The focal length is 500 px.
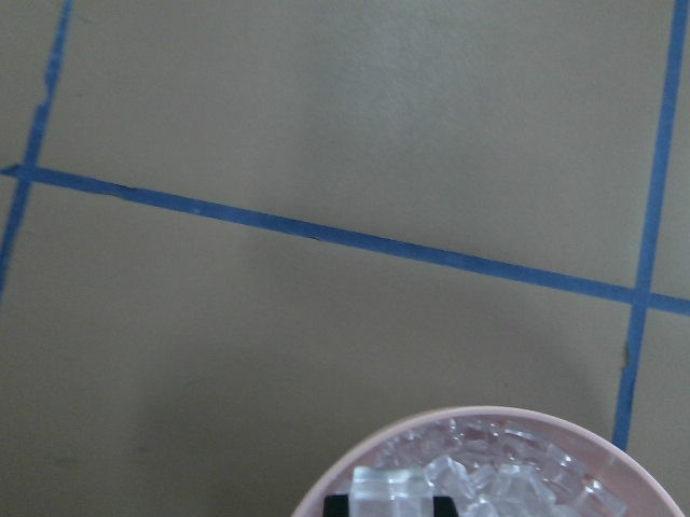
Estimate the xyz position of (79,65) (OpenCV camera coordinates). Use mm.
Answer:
(-178, -128, 332)

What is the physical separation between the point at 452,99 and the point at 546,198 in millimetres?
90

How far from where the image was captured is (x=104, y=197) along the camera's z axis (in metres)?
0.32

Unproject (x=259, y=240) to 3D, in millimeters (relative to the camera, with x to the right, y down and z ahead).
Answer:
(-56, -10, 322)

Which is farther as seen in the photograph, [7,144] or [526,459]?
[7,144]

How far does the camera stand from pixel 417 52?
0.33 meters

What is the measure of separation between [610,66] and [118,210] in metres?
0.34

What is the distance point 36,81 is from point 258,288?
20.4 centimetres

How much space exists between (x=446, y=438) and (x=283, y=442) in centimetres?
10.5

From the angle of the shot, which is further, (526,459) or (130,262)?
(130,262)

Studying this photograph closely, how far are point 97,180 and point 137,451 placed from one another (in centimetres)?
17.5

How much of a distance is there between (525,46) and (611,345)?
8.01 inches

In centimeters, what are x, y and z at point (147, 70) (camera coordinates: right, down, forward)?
(-13.2, -12.4, 33.2)

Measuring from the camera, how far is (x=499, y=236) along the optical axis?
32.2cm

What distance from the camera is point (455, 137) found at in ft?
1.08

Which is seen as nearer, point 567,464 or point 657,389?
point 567,464

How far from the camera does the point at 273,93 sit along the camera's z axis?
33.1 centimetres

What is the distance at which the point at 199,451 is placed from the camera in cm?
31.0

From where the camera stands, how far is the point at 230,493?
1.010ft

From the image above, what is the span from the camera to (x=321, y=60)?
1.091 ft

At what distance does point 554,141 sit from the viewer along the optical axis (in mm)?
328
